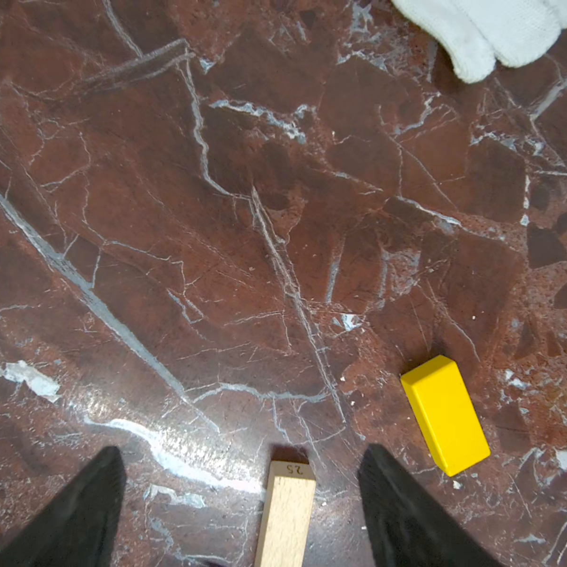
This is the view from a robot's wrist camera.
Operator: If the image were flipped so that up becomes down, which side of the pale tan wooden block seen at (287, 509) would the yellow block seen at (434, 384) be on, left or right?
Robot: Right
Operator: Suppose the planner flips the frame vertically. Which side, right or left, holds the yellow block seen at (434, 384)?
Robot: Right
